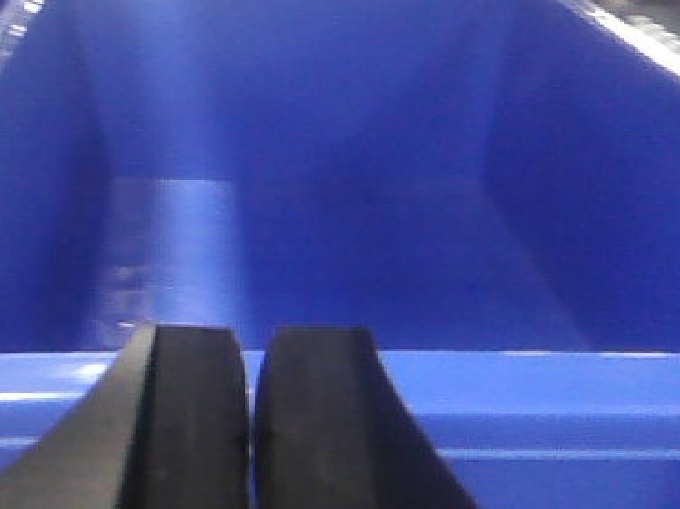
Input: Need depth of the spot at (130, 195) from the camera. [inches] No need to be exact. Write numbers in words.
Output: Twenty-six inches.
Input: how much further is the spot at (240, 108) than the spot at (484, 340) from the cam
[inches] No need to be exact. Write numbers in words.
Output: Five inches.
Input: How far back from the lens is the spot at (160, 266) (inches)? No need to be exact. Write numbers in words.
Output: Twenty-three inches.
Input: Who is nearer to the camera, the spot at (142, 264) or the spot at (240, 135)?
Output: The spot at (142, 264).
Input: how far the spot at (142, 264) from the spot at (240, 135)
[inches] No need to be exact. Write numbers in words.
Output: Six inches.
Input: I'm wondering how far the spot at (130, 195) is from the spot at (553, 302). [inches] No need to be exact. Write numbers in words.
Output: Twelve inches.
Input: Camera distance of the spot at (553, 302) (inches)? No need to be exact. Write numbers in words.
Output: Twenty-three inches.
